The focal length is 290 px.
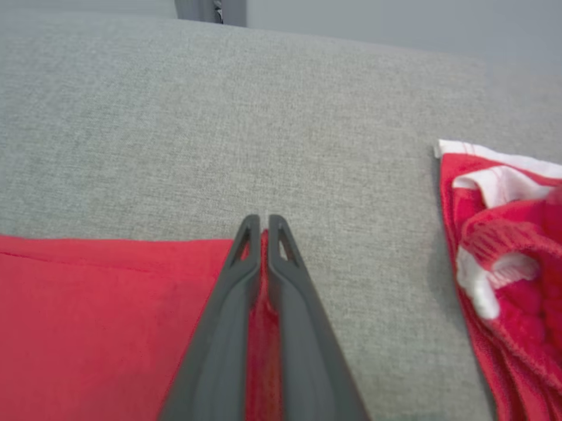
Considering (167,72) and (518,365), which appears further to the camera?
(167,72)

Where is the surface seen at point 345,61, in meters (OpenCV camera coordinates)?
(0.044, -0.103, 0.198)

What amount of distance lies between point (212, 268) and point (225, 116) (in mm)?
90

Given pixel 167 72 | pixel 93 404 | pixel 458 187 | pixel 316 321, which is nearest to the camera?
pixel 316 321

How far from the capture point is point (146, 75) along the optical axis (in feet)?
0.572

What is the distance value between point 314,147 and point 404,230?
6.3 centimetres

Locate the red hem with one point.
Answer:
(260, 292)

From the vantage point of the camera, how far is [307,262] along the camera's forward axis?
128 millimetres

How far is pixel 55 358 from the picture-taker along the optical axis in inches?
3.89

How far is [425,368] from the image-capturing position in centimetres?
11.6

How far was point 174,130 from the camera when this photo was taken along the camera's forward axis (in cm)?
15.4

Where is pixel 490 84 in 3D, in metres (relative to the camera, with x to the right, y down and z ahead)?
(0.149, -0.090, 0.204)

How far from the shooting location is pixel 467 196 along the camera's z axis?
141 millimetres

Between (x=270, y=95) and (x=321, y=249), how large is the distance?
101 mm

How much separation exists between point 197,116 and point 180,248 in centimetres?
8.0

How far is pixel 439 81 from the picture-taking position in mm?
199

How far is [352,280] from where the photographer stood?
0.418 ft

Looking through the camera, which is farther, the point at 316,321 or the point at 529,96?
the point at 529,96
